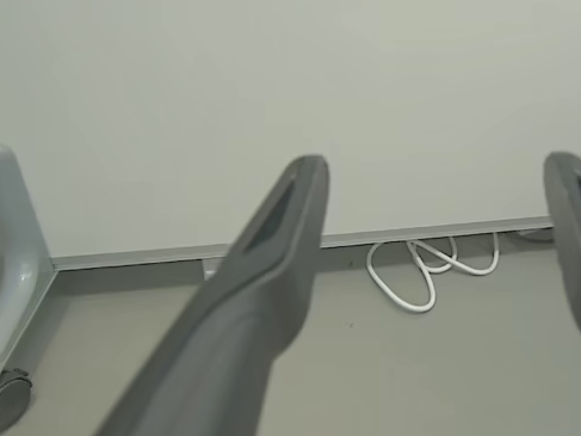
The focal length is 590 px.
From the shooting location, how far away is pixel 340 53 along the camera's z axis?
64.9cm

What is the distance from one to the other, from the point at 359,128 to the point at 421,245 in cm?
24.3

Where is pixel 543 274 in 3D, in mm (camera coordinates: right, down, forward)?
(357, 87, 797)

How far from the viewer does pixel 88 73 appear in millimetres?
681

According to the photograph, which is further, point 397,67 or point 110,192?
point 110,192

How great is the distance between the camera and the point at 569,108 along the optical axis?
0.67m

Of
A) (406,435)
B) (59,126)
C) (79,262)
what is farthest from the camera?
(79,262)

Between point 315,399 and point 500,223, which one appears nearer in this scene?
point 315,399

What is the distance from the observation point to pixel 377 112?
69.1cm

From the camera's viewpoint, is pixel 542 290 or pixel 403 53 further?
pixel 542 290

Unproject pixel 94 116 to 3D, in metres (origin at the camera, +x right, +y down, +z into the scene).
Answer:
(-0.210, -0.115, 0.710)

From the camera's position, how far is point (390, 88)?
67.1 centimetres

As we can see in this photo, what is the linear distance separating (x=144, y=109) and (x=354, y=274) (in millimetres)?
355

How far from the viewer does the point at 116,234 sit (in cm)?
80.9

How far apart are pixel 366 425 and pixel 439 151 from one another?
1.066 feet

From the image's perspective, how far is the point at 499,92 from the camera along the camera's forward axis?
2.186ft

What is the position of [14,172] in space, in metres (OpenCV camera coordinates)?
(-0.303, -0.056, 0.756)

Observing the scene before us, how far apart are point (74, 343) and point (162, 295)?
111 mm

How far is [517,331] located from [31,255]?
0.60m

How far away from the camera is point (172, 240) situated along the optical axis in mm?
811

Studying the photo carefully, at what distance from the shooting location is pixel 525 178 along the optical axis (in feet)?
2.43

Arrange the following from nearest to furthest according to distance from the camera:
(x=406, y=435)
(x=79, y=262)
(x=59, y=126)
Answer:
1. (x=406, y=435)
2. (x=59, y=126)
3. (x=79, y=262)

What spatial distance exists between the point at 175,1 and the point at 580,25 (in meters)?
0.45
